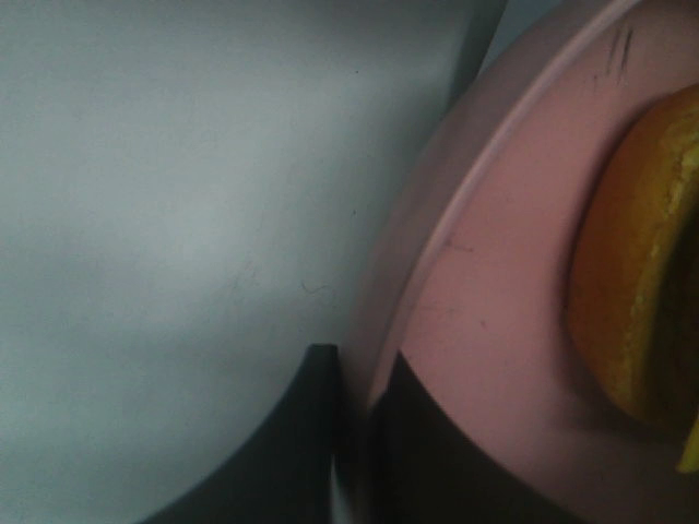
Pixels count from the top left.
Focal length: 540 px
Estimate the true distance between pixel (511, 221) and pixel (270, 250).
approximately 10.4 centimetres

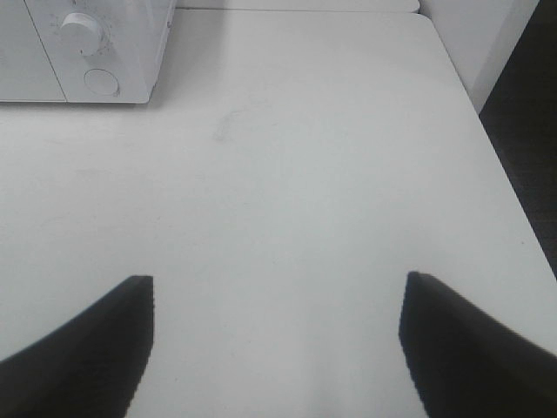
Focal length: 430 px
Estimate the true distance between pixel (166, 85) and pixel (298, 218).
approximately 25.8 centimetres

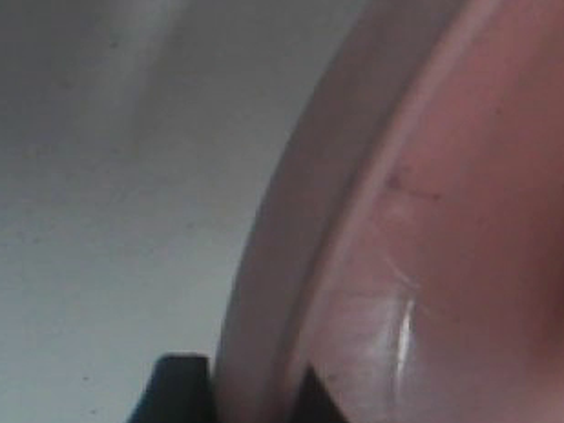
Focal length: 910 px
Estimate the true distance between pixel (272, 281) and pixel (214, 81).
approximately 10.8 centimetres

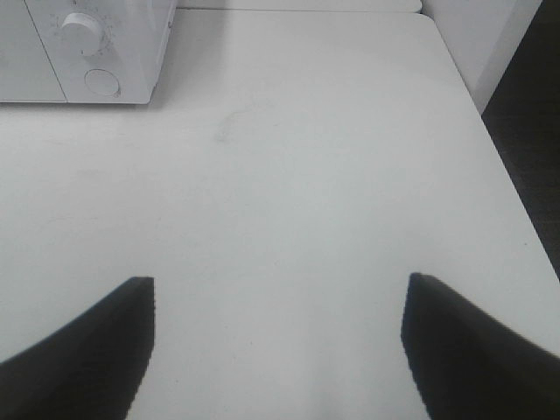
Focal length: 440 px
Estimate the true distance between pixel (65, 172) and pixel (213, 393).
approximately 27.1 centimetres

